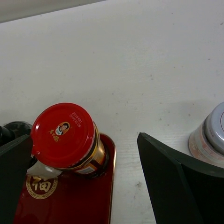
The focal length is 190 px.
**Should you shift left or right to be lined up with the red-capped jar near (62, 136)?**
left

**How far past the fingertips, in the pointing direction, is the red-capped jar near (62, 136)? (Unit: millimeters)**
around 16 mm

